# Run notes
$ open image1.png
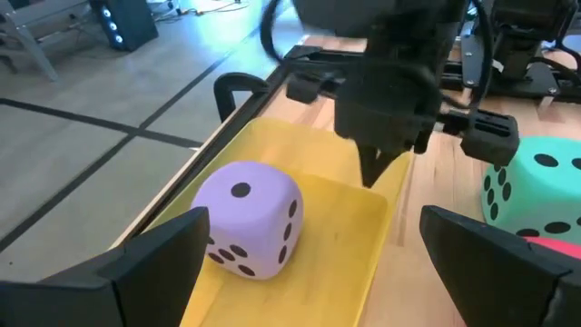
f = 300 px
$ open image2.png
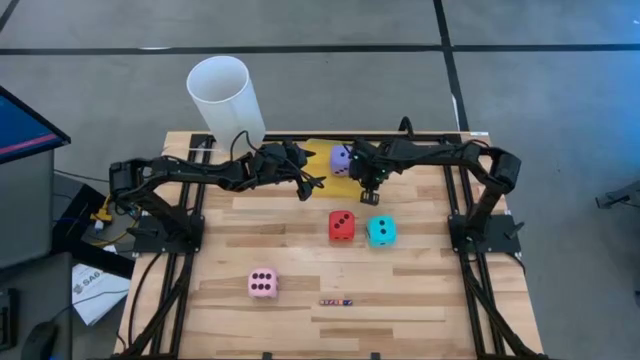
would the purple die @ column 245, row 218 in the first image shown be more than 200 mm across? No
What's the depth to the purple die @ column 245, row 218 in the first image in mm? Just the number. 232
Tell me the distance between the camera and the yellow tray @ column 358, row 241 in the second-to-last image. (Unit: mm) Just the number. 300
